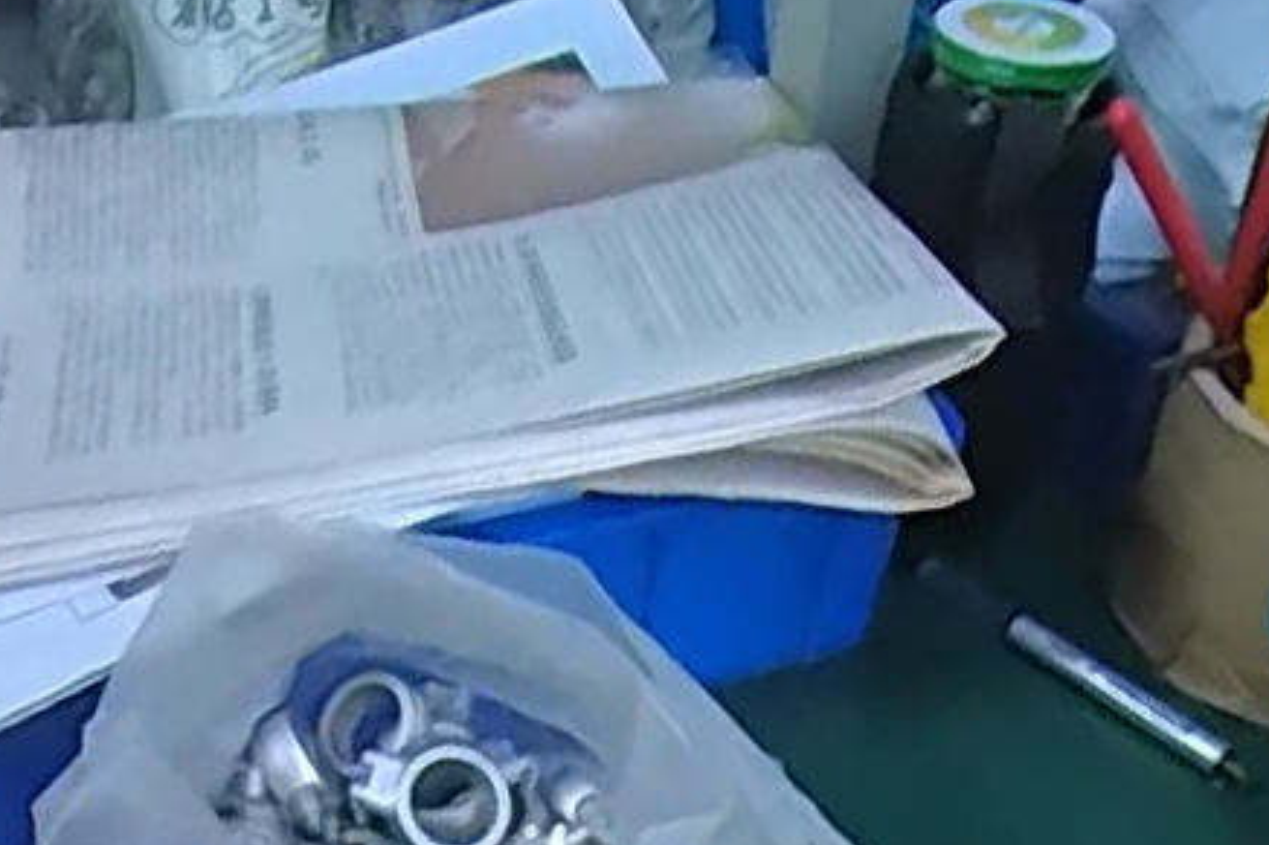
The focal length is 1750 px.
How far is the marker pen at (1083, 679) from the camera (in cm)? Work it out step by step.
Edge pixels: (919, 560), (1245, 778)
Real size parallel to the image plane: about 11.5 cm
Size in pixels = sqrt((1245 - 919)^2 + (778 - 560)^2) = 392 px
Distance from the camera = focal length * real size / size in pixels = 1750 * 11.5 / 392 = 51.3 cm
